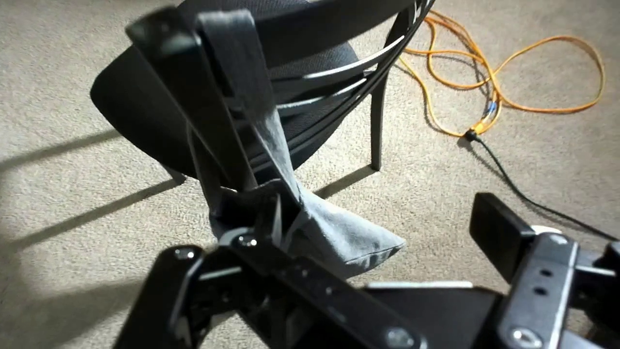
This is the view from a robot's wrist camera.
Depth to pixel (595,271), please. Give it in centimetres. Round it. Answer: 11 centimetres
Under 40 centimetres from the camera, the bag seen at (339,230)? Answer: no
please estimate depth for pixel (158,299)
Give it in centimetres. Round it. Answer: 9 centimetres
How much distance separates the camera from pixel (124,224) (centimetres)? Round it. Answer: 107 centimetres
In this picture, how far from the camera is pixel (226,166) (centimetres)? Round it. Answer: 30 centimetres
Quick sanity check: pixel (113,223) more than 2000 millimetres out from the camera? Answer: no
